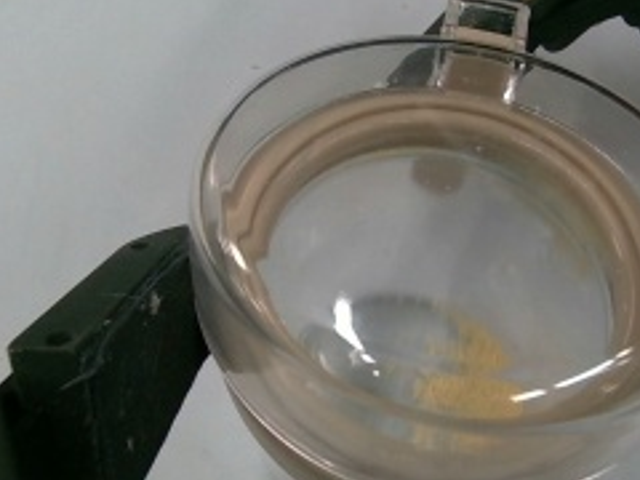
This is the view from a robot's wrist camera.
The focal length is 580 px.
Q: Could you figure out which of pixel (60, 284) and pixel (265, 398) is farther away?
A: pixel (60, 284)
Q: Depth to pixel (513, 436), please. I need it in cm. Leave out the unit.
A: 6.9
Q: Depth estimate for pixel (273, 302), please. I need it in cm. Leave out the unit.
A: 9.1
